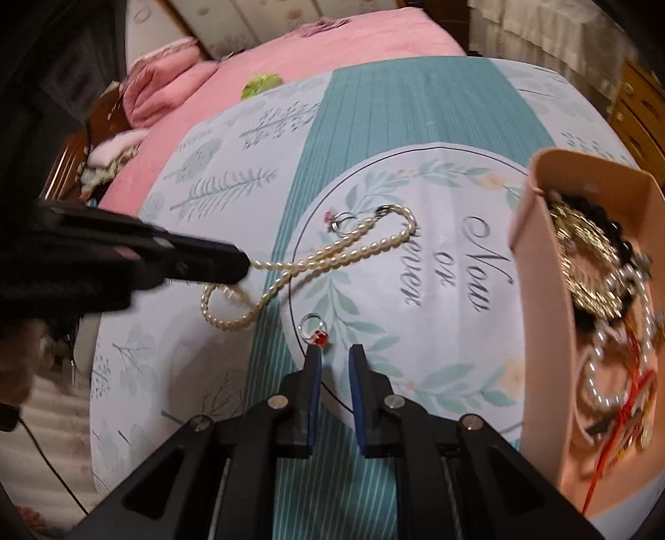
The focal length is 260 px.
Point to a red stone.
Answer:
(315, 328)

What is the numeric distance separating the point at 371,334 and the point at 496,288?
0.07 metres

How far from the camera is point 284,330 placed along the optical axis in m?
0.15

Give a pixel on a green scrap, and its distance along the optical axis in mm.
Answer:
(259,84), 548 mm

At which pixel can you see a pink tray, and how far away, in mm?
(539, 298), 88 mm

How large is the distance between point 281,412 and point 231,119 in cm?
40.1

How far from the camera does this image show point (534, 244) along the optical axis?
0.303ft

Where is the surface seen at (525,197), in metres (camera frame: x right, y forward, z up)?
(0.093, 0.095, 0.037)

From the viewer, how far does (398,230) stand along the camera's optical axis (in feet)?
0.50

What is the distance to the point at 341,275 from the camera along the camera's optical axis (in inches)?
5.95

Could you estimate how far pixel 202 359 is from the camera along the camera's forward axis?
0.521 ft

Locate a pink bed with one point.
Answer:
(333, 42)

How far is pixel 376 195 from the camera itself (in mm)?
168

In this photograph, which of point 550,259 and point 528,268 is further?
point 528,268

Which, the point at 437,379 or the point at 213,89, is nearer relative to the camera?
the point at 437,379

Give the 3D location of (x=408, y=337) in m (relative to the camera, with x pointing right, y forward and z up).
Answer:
(0.039, 0.124, -0.034)

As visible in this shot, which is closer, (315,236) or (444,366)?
(444,366)

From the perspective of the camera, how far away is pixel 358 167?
186 mm

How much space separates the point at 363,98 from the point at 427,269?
212 mm

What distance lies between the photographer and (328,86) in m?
0.27

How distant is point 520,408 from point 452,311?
0.213ft
